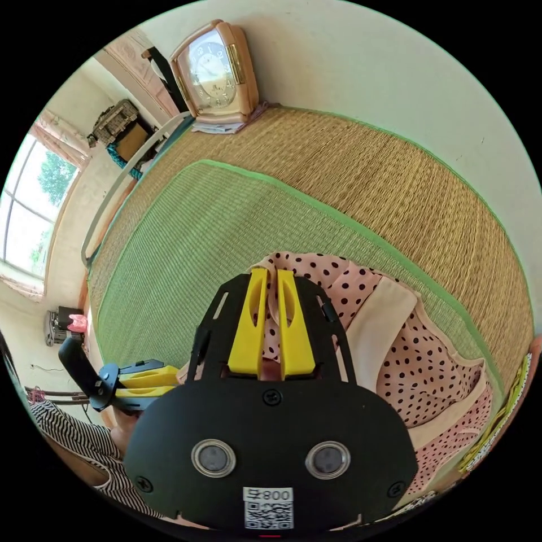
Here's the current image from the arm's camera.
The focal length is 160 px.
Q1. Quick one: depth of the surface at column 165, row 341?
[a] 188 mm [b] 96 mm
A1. a

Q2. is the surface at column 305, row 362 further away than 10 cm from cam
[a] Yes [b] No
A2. b

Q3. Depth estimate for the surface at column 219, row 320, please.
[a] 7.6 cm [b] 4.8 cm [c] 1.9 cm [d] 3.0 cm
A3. a

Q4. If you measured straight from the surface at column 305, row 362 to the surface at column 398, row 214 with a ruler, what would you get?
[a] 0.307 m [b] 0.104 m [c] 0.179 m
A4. c

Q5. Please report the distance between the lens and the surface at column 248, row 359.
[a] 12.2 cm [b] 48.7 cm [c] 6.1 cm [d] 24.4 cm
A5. c

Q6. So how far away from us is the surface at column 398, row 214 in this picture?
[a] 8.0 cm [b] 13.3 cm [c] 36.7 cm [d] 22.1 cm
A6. b

